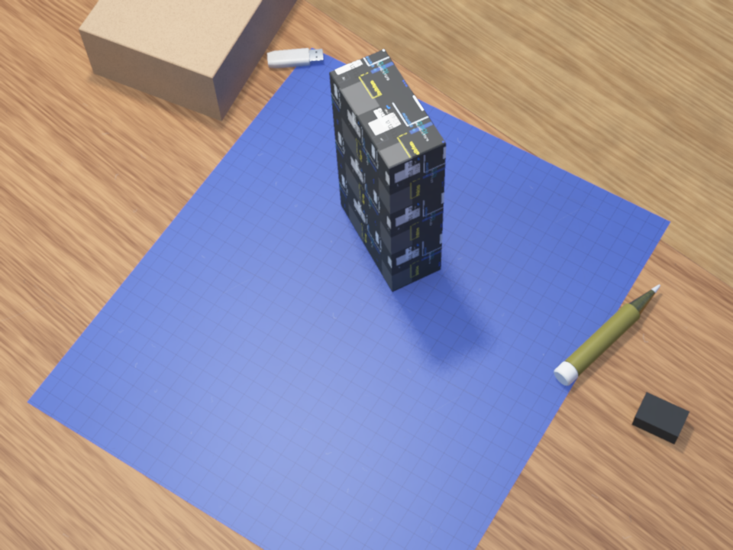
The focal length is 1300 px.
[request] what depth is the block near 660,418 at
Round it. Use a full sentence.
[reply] The block near 660,418 is at a depth of 95 cm.
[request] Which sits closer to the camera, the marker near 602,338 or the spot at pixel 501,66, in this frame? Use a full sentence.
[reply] Between the marker near 602,338 and the spot at pixel 501,66, the one closer to the camera is the marker near 602,338.
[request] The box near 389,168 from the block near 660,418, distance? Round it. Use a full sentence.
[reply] The straight-line distance between the box near 389,168 and the block near 660,418 is 28 cm.
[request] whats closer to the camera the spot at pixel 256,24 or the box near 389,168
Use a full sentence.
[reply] For the spot at pixel 256,24 versus the box near 389,168, closer to the camera is the box near 389,168.
